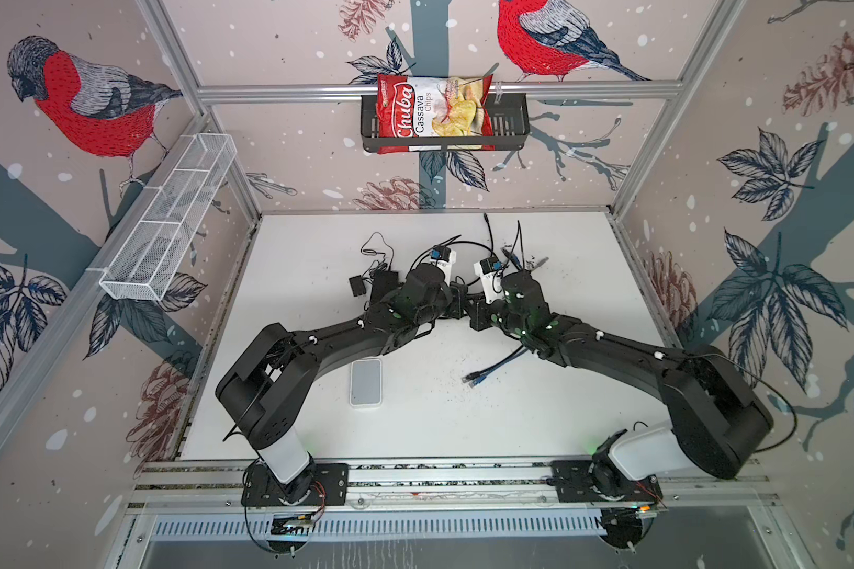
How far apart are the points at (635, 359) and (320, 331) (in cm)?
43.5
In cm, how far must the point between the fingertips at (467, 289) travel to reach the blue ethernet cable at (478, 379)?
21.1
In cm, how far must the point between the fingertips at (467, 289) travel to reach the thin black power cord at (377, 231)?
38.7
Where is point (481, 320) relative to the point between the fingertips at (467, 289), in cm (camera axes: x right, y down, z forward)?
1.8, 5.1, -8.9
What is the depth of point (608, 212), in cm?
128.2
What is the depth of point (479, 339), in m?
0.95
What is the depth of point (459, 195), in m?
1.26
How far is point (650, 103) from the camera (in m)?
1.01
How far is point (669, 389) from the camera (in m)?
0.45
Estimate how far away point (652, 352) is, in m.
0.51
